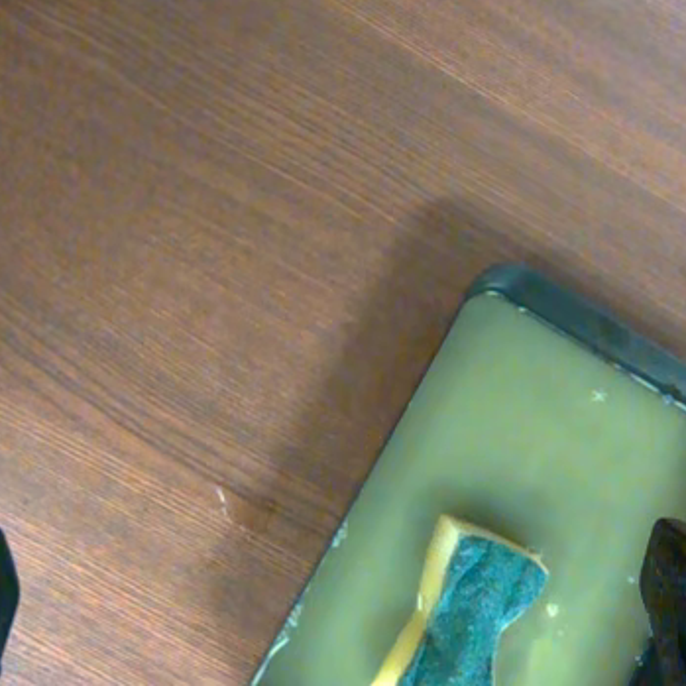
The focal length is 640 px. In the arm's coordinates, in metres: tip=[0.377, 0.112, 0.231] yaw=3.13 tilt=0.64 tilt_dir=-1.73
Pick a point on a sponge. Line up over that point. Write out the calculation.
Sponge: pixel (482, 578)
Going straight down, the gripper lands at: (281, 479)
Offset right in the image ≈ 0.097 m
Offset up in the image ≈ -0.045 m
Image right, in the arm's axes = (cos(yaw), sin(yaw)) = (cos(3.13), sin(3.13)) = (-1.000, 0.012)
Image up, in the arm's axes = (-sin(yaw), cos(yaw)) = (-0.012, -1.000)
Move = offset right · image right + offset up · image up = 0.097 · (-1.000, 0.012) + (-0.045) · (-0.012, -1.000) = (-0.096, 0.046) m
Goal = tip + move = (0.377, 0.112) + (-0.096, 0.046) = (0.281, 0.158) m
Distance to move = √((-0.096)² + 0.046²) = 0.106 m
Lined up before the move (within 0.02 m)? 0.106 ≥ 0.02, so no
